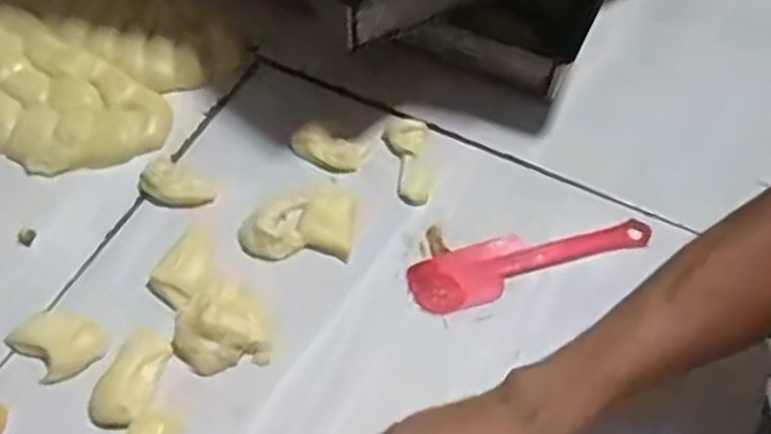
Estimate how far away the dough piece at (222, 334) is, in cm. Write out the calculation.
Edges: (174, 329), (270, 329)
Physical size ≈ 6.9 cm
Size in the image = 270 − 174 = 96 px
Focal length ≈ 740 px
Distance = focal length × physical size / size in the image = 740 × 6.9 / 96 = 53.2 cm
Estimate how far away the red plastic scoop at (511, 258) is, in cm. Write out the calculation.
Edges: (411, 295), (648, 225)
Physical size ≈ 19.6 cm
Size in the image = √((648 − 411)² + (295 − 225)²) = 247 px
Distance = focal length × physical size / size in the image = 740 × 19.6 / 247 = 58.7 cm
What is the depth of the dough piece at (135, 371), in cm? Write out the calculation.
Edges: (160, 336), (98, 425)
Physical size ≈ 7.7 cm
Size in the image = √((160 − 98)² + (425 − 336)²) = 108 px
Distance = focal length × physical size / size in the image = 740 × 7.7 / 108 = 52.8 cm
